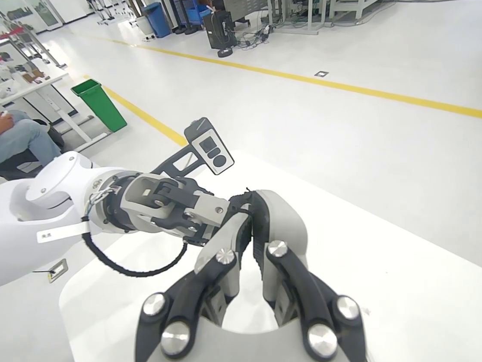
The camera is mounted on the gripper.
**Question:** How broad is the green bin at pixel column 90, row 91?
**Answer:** Approx. 0.8 feet

